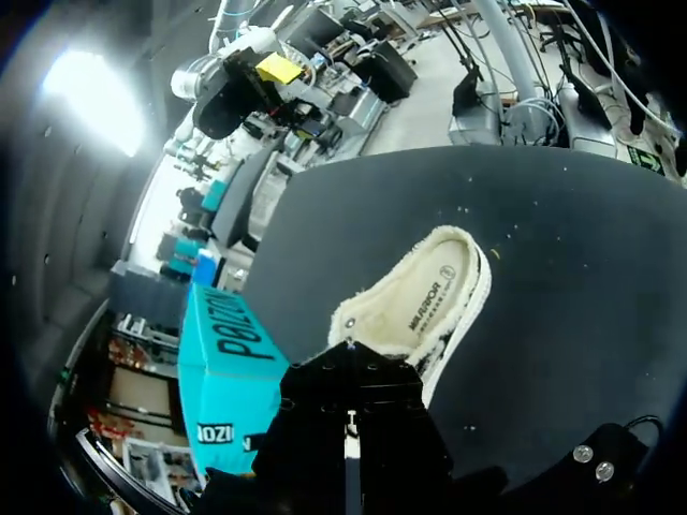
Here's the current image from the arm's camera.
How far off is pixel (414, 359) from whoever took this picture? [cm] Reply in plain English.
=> The depth is 12.7 centimetres.
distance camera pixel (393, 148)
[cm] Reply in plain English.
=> Approximately 152.2 centimetres.
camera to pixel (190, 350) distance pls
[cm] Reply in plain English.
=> It's roughly 53.5 centimetres from the lens.
